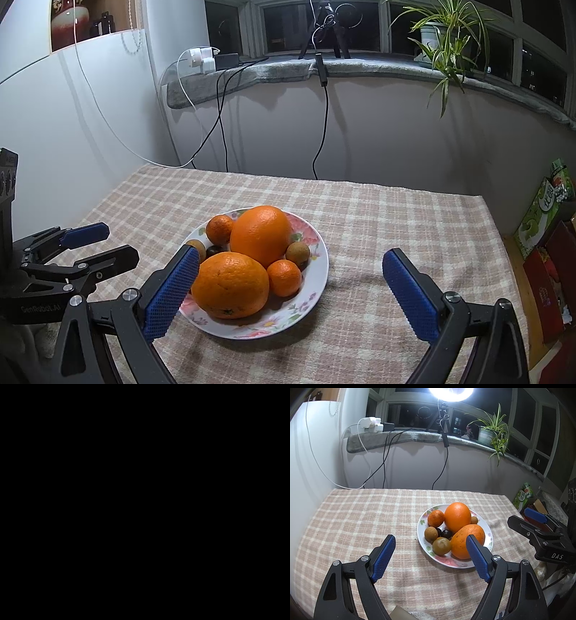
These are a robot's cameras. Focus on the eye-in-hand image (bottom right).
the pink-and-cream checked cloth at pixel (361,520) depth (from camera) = 24.8 cm
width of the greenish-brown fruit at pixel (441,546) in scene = 3.4 cm
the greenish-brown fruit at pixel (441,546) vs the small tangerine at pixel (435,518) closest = The greenish-brown fruit
